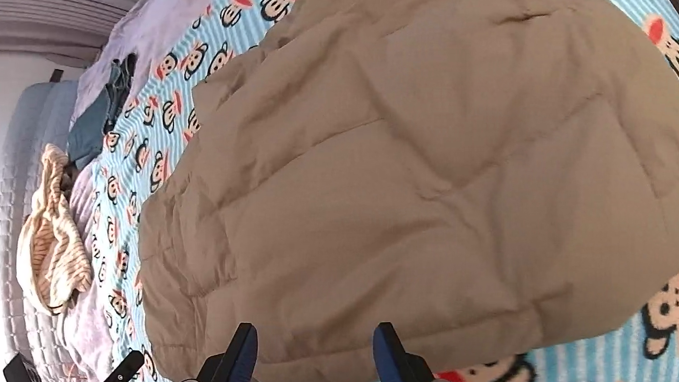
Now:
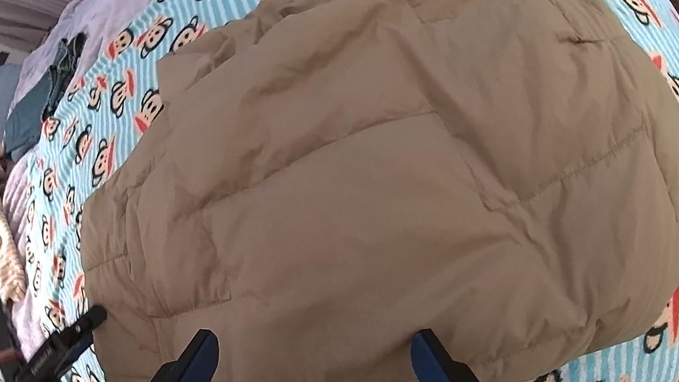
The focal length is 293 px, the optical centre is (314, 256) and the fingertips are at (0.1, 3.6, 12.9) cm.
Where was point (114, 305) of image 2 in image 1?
[162, 288]
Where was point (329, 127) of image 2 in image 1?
[299, 143]
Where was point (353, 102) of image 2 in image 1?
[315, 120]
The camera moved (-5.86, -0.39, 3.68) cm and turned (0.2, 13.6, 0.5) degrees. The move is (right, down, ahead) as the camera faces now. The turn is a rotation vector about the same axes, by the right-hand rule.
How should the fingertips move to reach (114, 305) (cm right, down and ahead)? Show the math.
Same point in image 1: (162, 288)
Lens distortion: too large to triangulate
Depth by eye ≈ 24.7 cm
Right of the camera ≈ -20.5 cm
Down from the camera ≈ 5.0 cm
From the fingertips = (right, down, depth) - fingertips = (-20.5, 5.0, 24.7) - (0.1, 3.6, 12.9) = (-20.6, 1.4, 11.8) cm
Would closing now pinch that exact spot? no
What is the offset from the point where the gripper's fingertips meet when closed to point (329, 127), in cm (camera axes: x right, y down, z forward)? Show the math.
Same point in image 1: (299, 143)
Lens distortion: small
With the camera's turn undone = (299, 143) rotated by (-0.2, -13.6, -0.5) degrees = (226, 140)
Shift in x = 226 - 329 = -103 px
Pixels from centre = 226 - 314 = -88 px
Depth = (focal length * move right - pixels from centre * move ahead) / shift = (293 * (-5.86) - (-88) * 3.68) / (-103) = (-1716.98 - (-323.84)) / (-103) = -1393.14 / (-103) = 13.5 cm
Right of the camera ≈ 0.8 cm
Down from the camera ≈ -6.4 cm
From the fingertips = (right, down, depth) - fingertips = (0.8, -6.4, 13.5) - (0.1, 3.6, 12.9) = (0.7, -10.0, 0.6) cm
Would closing now pinch that exact spot? no
